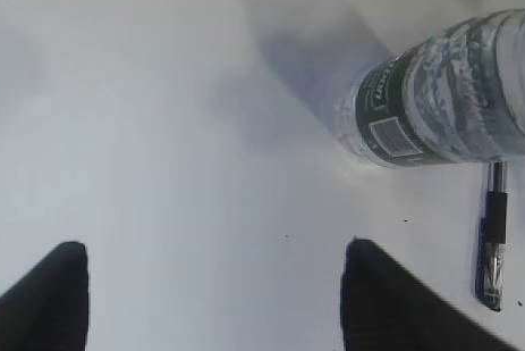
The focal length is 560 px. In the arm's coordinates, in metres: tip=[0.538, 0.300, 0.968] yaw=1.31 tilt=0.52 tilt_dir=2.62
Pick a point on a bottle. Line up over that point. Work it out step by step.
Bottle: at (455, 101)
Going straight down, the gripper lands at: (160, 236)
Offset right in the image ~ 0.107 m
Offset up in the image ~ 0.058 m
Image right, in the arm's axes = (cos(yaw), sin(yaw)) = (cos(1.31), sin(1.31)) = (0.258, 0.966)
Image up, in the arm's axes = (-sin(yaw), cos(yaw)) = (-0.966, 0.258)
Move = offset right * image right + offset up * image up = 0.107 * (0.258, 0.966) + 0.058 * (-0.966, 0.258) = (-0.028, 0.118) m
Goal = tip + move = (0.538, 0.300) + (-0.028, 0.118) = (0.510, 0.418) m
Distance to move = sqrt((-0.028)**2 + 0.118**2) = 0.121 m
Lined up before moving (within 0.02 m)? 0.121 >= 0.02, so no
